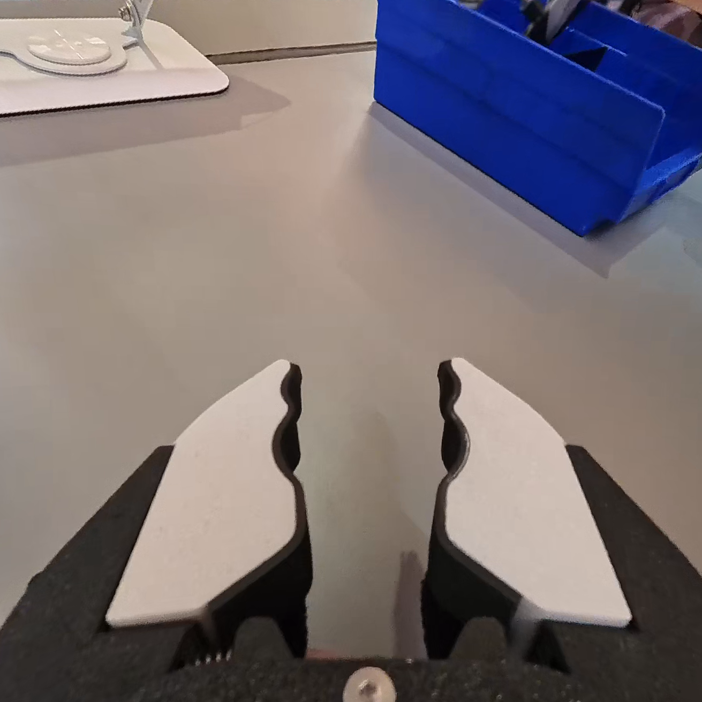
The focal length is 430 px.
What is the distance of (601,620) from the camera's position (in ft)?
0.18

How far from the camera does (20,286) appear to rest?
248mm

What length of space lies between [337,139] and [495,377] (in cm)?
27.7

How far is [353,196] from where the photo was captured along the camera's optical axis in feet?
1.16

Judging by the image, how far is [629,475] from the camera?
0.22 meters

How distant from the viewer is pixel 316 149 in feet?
1.29

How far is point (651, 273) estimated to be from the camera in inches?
13.65

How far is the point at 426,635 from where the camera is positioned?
0.511 ft

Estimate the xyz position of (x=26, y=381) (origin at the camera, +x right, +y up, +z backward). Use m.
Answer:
(-0.149, -0.016, -0.210)

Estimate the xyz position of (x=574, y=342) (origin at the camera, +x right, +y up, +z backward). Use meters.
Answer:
(0.150, 0.004, -0.280)

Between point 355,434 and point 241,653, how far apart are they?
161 mm

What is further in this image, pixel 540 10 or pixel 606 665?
pixel 540 10

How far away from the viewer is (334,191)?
0.35m

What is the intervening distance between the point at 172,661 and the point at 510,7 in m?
0.66

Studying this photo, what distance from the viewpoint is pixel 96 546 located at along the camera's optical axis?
0.07 m

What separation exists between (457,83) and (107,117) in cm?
28.7

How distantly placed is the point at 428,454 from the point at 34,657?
0.577 feet

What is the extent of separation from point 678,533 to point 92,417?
0.944 feet

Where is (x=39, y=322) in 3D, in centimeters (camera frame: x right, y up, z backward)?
(-15.7, 1.2, -23.3)
